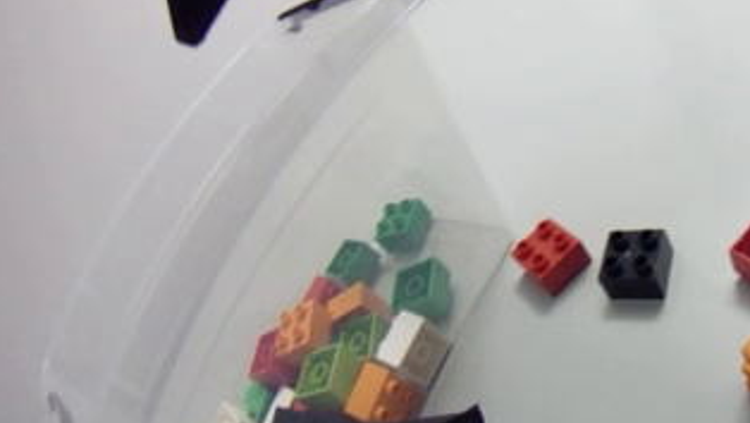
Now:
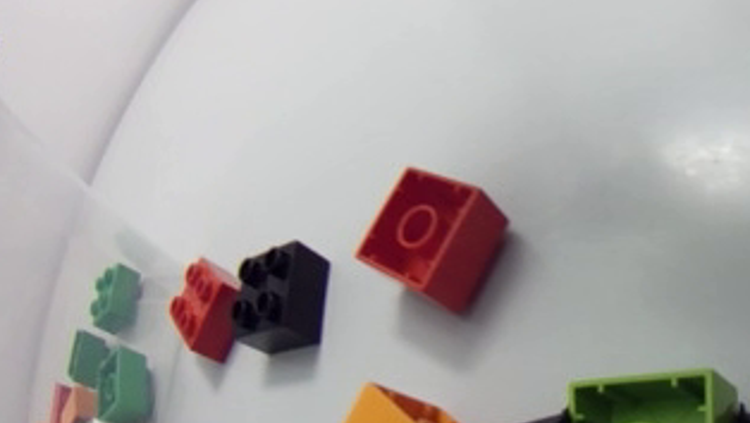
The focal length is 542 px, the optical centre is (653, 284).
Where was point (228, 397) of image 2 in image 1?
[556, 321]
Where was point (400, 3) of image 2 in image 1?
[707, 77]
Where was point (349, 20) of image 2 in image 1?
[659, 74]
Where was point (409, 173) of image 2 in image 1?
out of view
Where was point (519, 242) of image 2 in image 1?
out of view
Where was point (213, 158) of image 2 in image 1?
[523, 144]
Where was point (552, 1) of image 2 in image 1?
out of view
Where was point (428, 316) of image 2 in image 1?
out of view
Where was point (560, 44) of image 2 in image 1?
out of view
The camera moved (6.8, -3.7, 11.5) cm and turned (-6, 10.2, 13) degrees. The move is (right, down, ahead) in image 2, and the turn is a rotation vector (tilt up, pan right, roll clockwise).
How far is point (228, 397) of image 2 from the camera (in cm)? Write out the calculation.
Same point in image 1: (556, 321)
Lens distortion: too large to triangulate
Depth ≈ 16.2 cm
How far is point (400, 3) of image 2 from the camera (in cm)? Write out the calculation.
Same point in image 1: (707, 77)
Lens distortion: too large to triangulate
Depth ≈ 23.4 cm
